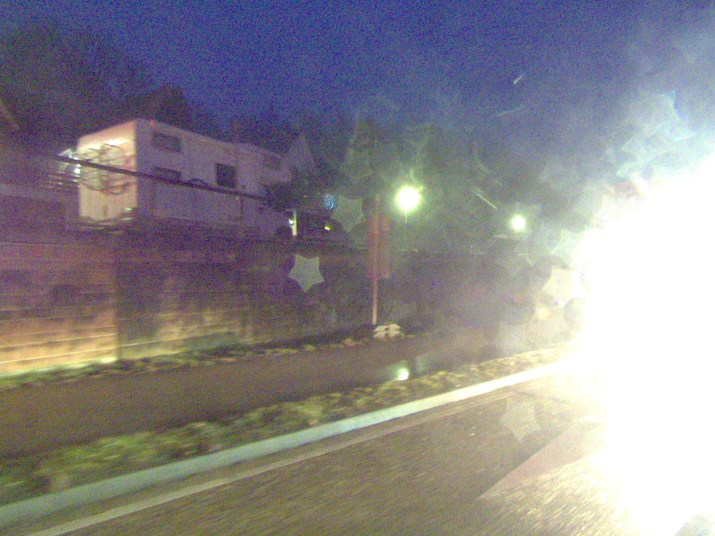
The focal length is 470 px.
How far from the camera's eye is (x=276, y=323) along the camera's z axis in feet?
33.0

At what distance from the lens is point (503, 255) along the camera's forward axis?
28450 millimetres

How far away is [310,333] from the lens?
11078 mm

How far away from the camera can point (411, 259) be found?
16816mm

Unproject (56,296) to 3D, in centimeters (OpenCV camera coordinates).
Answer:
(-402, 36, 613)

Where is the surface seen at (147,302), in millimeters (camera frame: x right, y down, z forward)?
(-3369, 534, 7423)

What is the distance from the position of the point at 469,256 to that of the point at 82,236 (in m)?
19.0

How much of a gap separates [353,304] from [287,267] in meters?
2.94

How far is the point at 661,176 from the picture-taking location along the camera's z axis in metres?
20.0

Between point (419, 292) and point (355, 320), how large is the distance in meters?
4.76

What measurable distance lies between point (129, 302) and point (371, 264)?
184 inches

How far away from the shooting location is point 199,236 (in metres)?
9.26

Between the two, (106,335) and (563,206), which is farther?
(563,206)

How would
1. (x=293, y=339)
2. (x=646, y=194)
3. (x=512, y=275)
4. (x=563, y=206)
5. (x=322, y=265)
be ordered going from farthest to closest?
(x=563, y=206)
(x=512, y=275)
(x=646, y=194)
(x=322, y=265)
(x=293, y=339)

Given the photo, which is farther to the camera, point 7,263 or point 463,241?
point 463,241

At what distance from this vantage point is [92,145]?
416 inches

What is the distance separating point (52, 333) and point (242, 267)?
12.3 ft

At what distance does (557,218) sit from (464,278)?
36.3 meters

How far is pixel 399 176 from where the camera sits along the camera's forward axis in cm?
7132

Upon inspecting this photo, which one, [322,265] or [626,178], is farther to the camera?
[626,178]

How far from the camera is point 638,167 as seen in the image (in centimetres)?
2066

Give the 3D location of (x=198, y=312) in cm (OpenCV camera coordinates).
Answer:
(-282, 77, 822)

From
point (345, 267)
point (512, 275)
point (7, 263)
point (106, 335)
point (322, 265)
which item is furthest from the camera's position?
point (512, 275)
